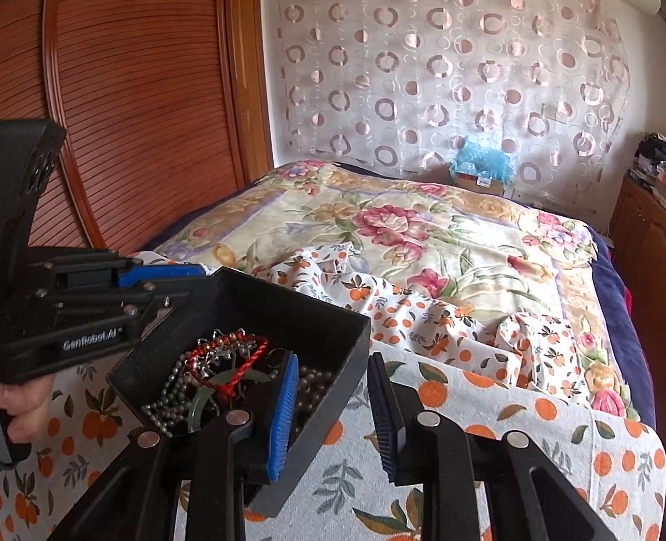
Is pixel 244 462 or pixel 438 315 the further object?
pixel 438 315

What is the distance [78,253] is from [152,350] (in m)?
0.084

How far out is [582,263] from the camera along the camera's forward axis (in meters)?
0.753

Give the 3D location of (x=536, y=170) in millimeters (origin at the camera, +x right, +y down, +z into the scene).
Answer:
(1220, -621, 1418)

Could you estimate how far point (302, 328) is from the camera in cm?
19.9

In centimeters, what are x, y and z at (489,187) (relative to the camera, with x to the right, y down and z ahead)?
(86.2, -46.8, 144.3)

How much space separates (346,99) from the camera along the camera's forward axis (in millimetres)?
1729

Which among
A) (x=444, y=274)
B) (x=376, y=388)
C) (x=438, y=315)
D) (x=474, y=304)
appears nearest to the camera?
(x=376, y=388)

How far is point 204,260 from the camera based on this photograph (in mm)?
744

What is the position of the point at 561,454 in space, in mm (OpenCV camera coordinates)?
(161, 125, 131)

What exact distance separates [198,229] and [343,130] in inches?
55.22

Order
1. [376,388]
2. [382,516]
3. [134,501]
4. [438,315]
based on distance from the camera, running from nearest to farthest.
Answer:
[134,501]
[376,388]
[382,516]
[438,315]

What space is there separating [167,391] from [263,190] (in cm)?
102.7

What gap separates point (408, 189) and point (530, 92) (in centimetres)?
108.2

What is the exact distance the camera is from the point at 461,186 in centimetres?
150.0

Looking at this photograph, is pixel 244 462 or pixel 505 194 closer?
pixel 244 462

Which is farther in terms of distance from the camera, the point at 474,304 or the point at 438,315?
the point at 474,304

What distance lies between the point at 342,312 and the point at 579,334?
701 millimetres

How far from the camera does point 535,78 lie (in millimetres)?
1125

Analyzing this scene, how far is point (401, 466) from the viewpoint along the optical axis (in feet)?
0.212

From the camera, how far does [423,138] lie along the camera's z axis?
1.681 m

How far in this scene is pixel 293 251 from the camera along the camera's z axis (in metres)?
0.838

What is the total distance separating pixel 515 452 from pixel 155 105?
110.3 centimetres
